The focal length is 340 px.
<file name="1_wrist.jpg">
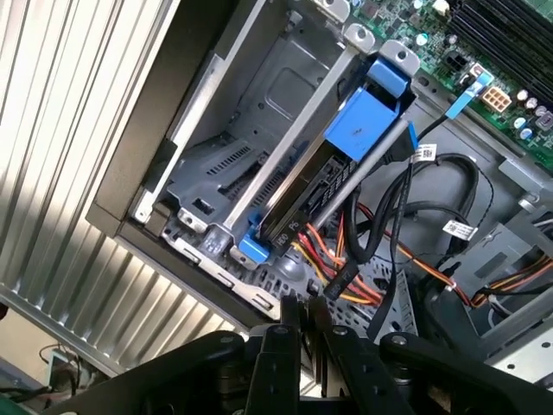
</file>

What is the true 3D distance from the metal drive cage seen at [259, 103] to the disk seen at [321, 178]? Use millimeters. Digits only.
170
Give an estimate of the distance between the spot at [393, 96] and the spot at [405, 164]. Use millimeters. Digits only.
169
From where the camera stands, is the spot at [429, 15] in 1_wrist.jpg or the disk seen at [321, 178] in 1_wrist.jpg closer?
disk seen at [321, 178] in 1_wrist.jpg
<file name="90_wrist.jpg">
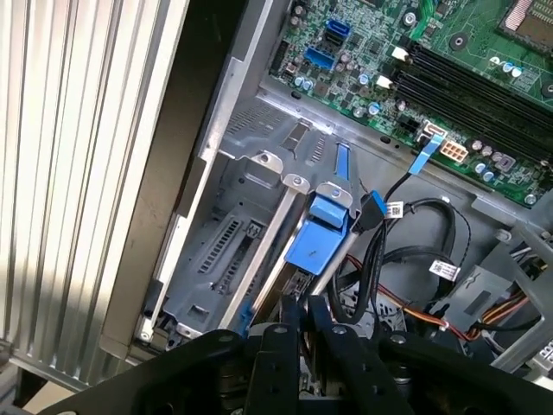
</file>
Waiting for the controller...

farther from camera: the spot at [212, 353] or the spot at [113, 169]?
spot at [113, 169]
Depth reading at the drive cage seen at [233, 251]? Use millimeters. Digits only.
289
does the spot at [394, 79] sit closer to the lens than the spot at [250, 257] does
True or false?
true
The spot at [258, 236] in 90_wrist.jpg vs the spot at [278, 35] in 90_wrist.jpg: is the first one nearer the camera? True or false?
false
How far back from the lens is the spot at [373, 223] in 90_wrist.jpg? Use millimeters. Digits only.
255
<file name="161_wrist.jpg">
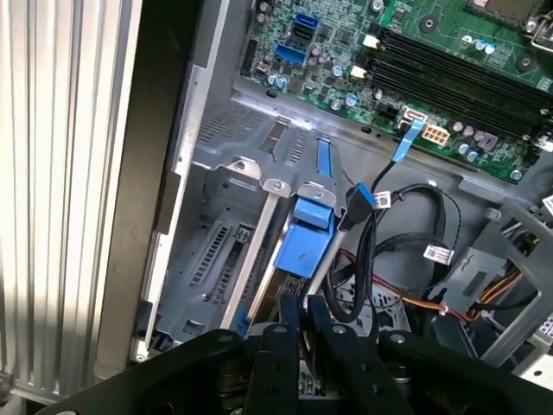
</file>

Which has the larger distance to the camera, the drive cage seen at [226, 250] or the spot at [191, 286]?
drive cage seen at [226, 250]
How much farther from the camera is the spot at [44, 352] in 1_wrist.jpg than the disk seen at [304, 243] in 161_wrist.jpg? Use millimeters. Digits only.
1580
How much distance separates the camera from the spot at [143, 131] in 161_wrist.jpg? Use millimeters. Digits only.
134
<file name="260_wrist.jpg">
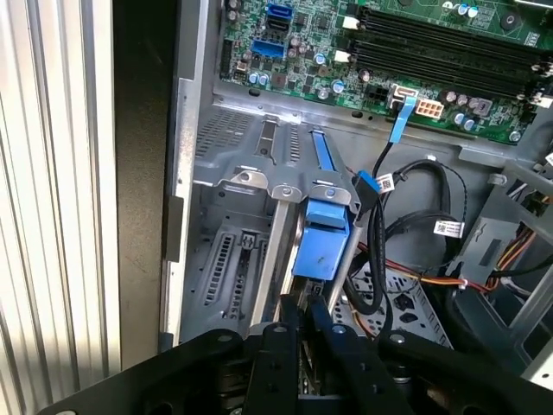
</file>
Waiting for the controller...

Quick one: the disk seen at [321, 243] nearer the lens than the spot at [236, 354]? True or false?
false
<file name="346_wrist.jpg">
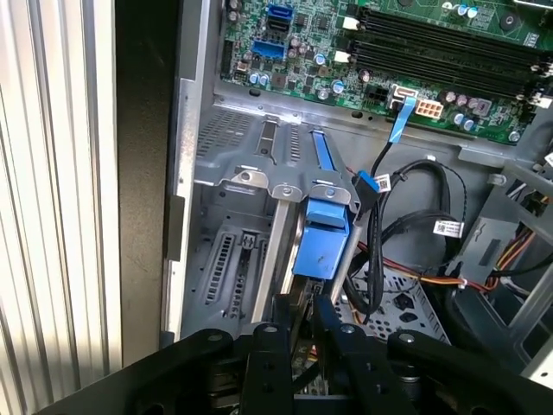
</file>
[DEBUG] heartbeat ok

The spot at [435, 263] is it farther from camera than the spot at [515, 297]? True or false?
true
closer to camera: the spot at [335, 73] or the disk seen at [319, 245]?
disk seen at [319, 245]
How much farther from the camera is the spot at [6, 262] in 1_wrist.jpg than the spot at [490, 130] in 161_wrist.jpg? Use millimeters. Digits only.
206
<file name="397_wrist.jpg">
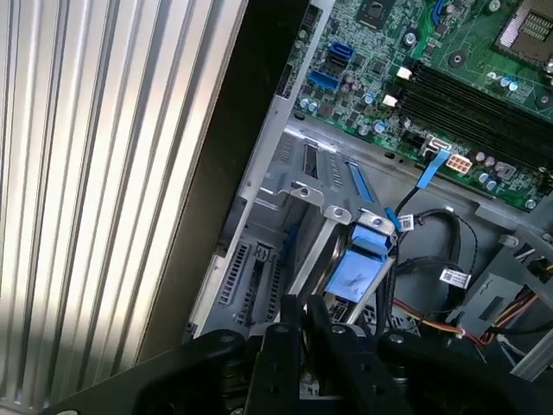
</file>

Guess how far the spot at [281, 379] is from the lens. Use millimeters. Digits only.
86
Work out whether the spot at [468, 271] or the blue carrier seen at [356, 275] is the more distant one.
spot at [468, 271]
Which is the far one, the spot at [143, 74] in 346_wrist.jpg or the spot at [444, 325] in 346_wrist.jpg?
spot at [444, 325] in 346_wrist.jpg
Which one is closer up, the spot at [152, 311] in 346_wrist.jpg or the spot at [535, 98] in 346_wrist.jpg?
spot at [152, 311] in 346_wrist.jpg
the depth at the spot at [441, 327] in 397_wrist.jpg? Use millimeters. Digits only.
285
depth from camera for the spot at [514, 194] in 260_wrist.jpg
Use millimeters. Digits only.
275
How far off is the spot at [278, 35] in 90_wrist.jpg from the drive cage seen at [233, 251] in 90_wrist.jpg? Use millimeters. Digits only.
177
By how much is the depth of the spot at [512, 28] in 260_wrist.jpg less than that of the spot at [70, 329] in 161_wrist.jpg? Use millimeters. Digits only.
208
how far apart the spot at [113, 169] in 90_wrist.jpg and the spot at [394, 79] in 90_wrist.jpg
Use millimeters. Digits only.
287
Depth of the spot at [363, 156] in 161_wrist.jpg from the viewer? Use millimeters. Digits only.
301
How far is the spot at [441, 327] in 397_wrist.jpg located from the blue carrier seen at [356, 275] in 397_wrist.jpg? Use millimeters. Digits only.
166
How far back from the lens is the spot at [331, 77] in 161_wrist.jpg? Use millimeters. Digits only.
263
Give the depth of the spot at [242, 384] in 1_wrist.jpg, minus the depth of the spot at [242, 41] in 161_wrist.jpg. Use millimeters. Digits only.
-144
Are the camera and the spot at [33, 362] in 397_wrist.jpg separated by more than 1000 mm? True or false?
false
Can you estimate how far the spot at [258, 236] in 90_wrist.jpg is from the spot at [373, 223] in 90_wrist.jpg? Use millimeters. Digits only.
118
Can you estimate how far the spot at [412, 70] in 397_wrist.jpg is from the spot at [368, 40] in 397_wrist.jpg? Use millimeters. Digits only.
40
